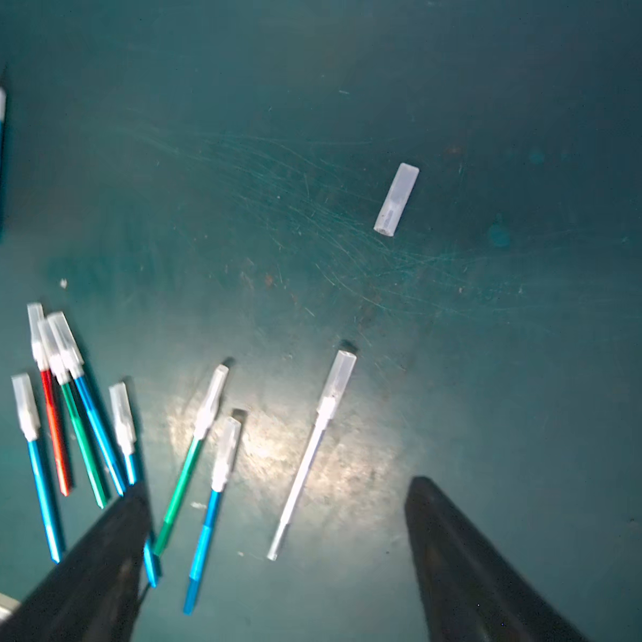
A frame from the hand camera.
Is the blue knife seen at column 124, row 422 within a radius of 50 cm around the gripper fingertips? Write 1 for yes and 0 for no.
1
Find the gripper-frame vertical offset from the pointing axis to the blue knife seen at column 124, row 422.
down: 10.6 cm
